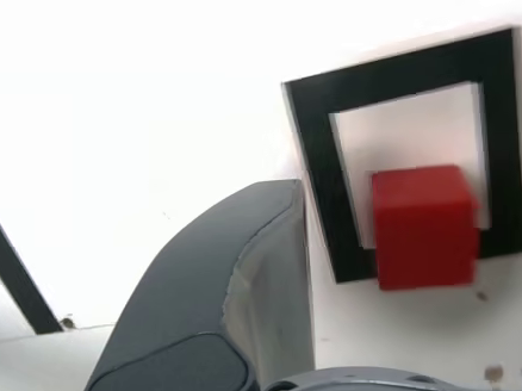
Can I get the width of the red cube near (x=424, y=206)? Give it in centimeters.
About 4.0 cm
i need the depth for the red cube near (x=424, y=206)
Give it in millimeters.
About 183 mm
